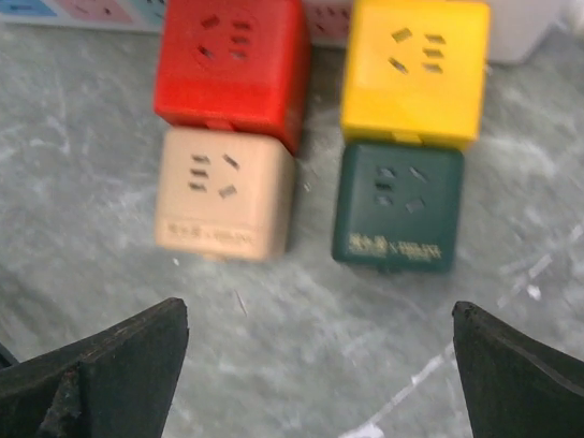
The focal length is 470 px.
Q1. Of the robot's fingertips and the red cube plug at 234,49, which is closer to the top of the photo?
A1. The red cube plug at 234,49.

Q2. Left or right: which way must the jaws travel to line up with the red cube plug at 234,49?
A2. Left.

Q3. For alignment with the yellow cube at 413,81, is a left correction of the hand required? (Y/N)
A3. N.

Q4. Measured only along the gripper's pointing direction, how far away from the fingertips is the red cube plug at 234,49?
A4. ~114 millimetres.

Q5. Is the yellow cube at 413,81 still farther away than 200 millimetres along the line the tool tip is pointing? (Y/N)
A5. N.

